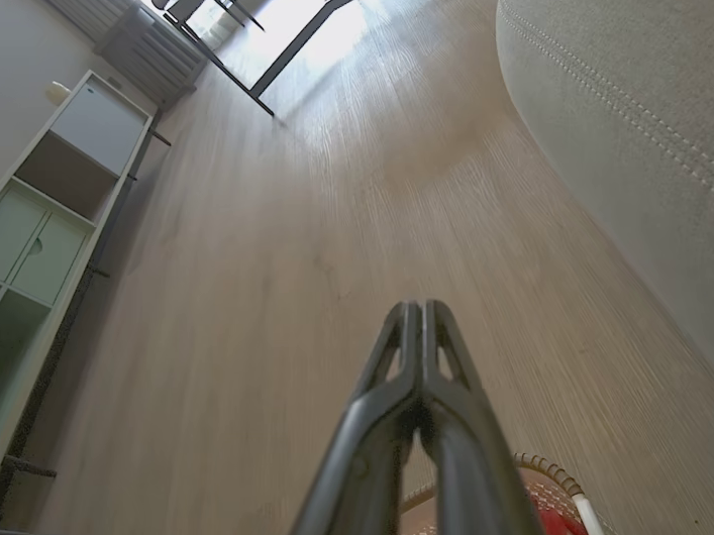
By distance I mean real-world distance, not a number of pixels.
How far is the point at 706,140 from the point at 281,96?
1737 mm

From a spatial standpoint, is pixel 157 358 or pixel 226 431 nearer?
pixel 226 431

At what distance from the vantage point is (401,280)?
2.694ft

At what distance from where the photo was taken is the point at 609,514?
0.443 meters

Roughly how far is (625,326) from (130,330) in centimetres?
146.8

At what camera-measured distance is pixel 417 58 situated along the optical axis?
3.924 feet

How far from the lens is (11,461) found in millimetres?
1391

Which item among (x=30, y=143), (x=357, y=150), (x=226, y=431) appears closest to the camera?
(x=226, y=431)

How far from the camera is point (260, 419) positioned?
91.2 cm

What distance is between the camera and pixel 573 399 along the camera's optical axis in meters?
0.518

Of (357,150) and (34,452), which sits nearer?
(357,150)

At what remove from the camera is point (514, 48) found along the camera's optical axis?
1.240 feet

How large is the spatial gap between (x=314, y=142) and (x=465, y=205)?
26.81 inches

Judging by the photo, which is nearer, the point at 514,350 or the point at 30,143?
the point at 514,350

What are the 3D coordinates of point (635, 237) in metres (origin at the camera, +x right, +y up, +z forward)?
(0.181, 0.019, 0.304)

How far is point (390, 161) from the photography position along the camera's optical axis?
103.6cm

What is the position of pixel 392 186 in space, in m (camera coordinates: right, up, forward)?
(0.072, 0.163, 0.982)

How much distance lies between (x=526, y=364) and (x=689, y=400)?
17.8cm

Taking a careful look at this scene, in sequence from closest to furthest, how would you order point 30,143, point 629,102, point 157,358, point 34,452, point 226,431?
point 629,102
point 226,431
point 157,358
point 34,452
point 30,143

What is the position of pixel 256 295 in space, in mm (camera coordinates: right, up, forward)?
(-223, -60, 1159)

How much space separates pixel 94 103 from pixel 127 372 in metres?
1.395

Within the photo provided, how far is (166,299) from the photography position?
1.540 m

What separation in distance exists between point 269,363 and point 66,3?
3.253 meters
